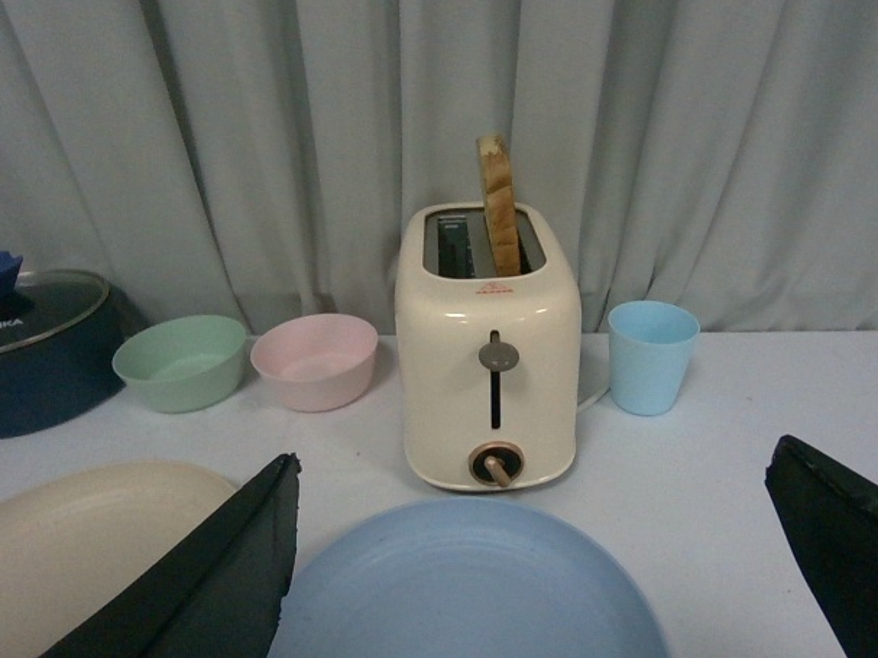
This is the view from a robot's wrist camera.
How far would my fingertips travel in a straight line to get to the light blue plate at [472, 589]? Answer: 29.3 centimeters
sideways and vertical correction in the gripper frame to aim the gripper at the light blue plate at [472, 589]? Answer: left by 0.3 centimeters / down by 25.0 centimeters
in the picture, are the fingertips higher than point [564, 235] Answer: no
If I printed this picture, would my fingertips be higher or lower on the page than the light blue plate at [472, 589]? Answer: higher
